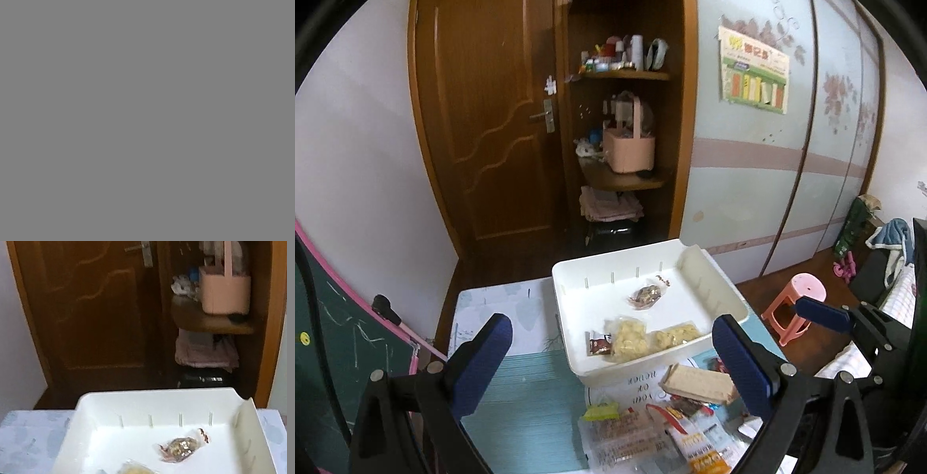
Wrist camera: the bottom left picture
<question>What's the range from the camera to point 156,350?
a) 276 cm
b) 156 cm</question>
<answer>b</answer>
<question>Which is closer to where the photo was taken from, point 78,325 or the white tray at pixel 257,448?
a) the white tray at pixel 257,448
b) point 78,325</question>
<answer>a</answer>
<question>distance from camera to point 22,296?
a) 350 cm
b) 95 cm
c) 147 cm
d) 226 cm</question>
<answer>c</answer>
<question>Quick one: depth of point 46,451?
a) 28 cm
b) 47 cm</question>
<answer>b</answer>
